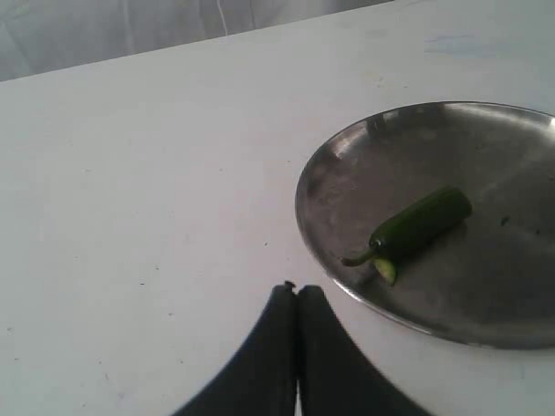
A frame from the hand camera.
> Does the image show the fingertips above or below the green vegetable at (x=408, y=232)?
below
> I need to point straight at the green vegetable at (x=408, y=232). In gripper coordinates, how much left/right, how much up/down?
right: 7.7 centimetres, down: 5.4 centimetres
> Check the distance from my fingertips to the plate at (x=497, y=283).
20.8 centimetres
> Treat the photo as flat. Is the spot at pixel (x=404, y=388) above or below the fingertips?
below
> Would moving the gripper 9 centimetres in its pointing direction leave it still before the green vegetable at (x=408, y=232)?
yes
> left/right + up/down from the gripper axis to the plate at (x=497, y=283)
right: 12.8 centimetres, down: 7.7 centimetres
